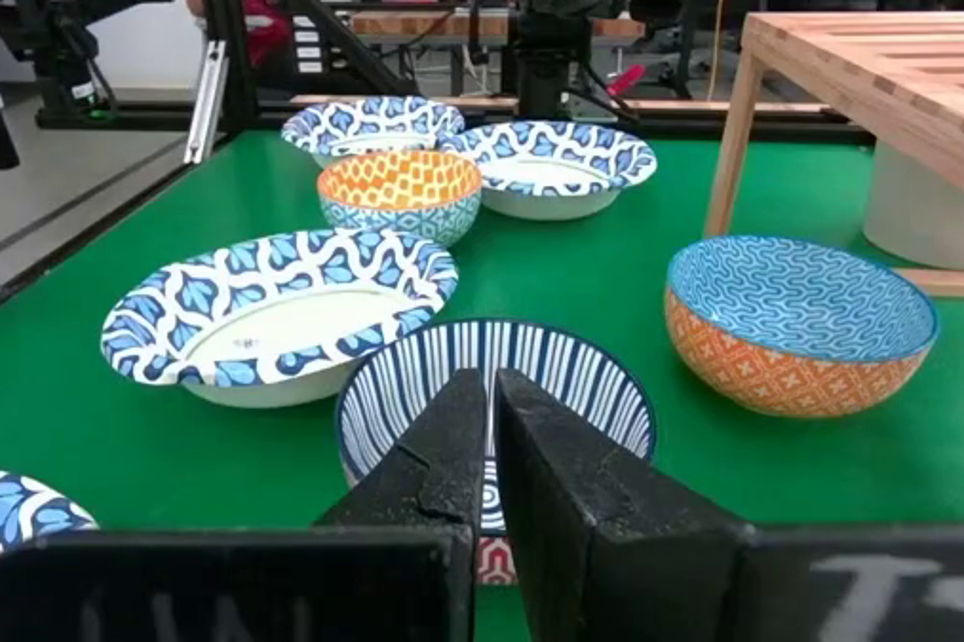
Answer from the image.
Q: Tell me: left or right, which way does the dark-blue patterned bowl at [248, 321] have to move in this photo to be in line with the gripper?
A: Right.
Q: quick one: does the small bowl at [409, 188] have to move left or right to line up with the gripper?
A: Right.
Q: Would a 10 cm advance of the gripper leave its fingertips short of the spot where they're even with the dark-blue patterned bowl at [248, 321]? Answer yes or no.
A: Yes.
